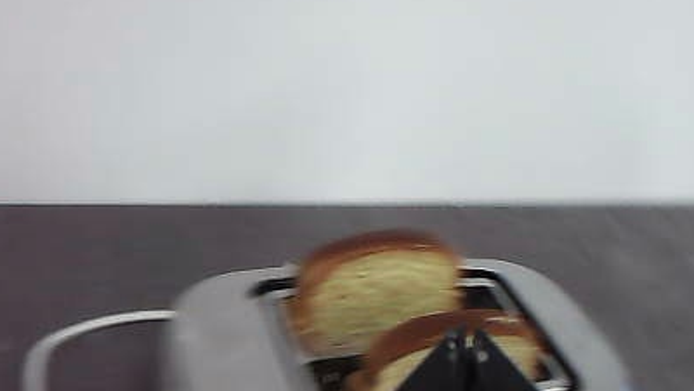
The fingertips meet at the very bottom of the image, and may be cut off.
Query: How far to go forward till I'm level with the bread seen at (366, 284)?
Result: 0.287 m more.
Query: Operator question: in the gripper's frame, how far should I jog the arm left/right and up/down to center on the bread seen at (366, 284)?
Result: The gripper should go 0.056 m to the left and 0.127 m down.
